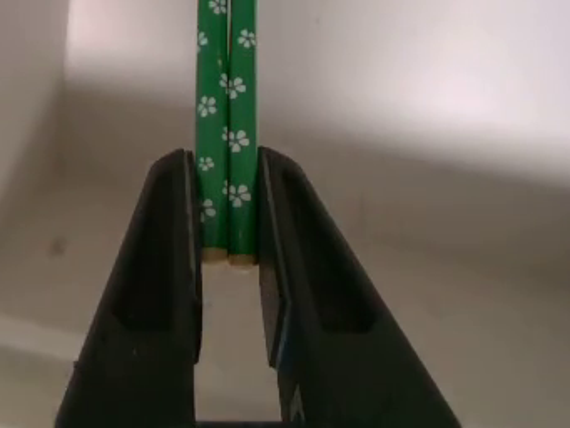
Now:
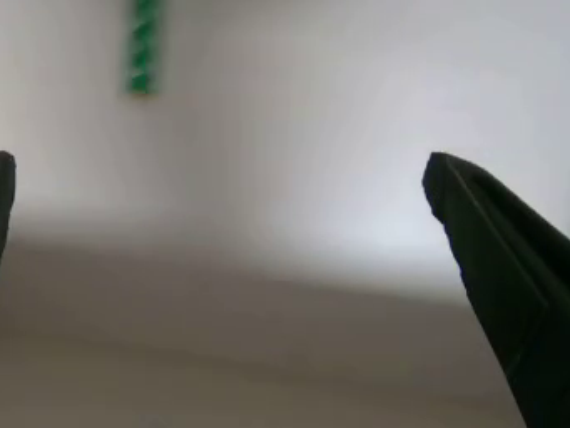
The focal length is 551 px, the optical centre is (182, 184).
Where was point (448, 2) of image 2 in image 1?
out of view
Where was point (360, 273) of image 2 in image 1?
[453, 153]
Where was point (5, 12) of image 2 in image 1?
out of view
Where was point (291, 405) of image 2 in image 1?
[377, 267]
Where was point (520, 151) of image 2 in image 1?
out of view
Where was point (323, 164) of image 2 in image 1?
[437, 43]
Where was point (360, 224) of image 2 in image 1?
[462, 106]
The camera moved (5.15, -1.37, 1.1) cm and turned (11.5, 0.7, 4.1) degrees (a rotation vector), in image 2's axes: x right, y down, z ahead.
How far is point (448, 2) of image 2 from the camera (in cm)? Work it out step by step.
In image 1: out of view, so can't triangulate
Depth by eye: about 25.0 cm
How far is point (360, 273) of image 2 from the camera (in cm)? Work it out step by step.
In image 1: (453, 153)
Lens distortion: small
With the camera's turn undone = (453, 153) rotated by (-11.5, -0.7, -4.1) degrees = (447, 245)
Shift in x = 447 - 360 = 87 px
Pixels from centre = 447 - 182 = 265 px
Depth = (focal length * move right - pixels from centre * move ahead) / shift = (551 * 5.15 - 265 * 1.1) / 87 = (2837.65 - 291.5) / 87 = 2546.15 / 87 = 29.3 cm
